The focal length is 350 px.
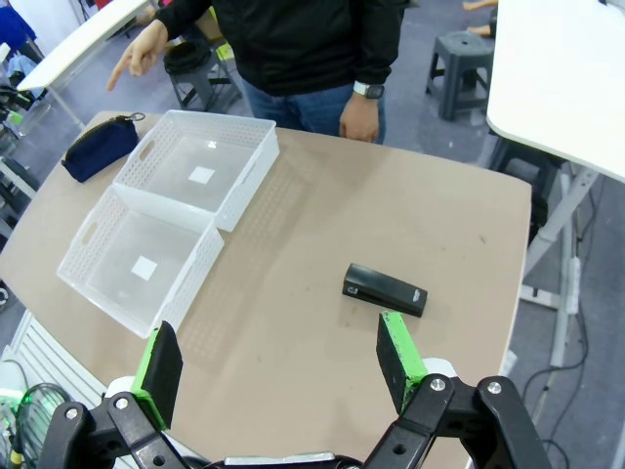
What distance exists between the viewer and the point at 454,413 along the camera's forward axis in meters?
0.093

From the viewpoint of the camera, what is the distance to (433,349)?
1.458 ft

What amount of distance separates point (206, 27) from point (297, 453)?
241.1cm

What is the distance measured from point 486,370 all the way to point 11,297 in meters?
2.650

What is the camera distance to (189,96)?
2.143 metres

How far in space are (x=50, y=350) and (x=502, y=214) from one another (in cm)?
106.5

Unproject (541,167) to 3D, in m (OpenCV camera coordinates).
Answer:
(0.914, -0.296, 1.197)

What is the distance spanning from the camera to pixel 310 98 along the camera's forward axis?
0.766 metres

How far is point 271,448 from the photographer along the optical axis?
0.418 meters

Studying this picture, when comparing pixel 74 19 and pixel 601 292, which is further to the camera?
pixel 74 19

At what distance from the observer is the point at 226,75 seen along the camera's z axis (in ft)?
6.898

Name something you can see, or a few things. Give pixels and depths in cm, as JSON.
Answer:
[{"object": "stapler", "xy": [386, 289], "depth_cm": 45.3}]

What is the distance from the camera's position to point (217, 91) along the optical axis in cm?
212.5

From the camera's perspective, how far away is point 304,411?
437 mm

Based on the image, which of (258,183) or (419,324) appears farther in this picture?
(258,183)

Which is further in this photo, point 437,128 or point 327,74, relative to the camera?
point 437,128

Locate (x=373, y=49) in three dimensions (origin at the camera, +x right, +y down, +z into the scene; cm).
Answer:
(11.2, -35.7, 58.8)

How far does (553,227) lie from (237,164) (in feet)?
2.892
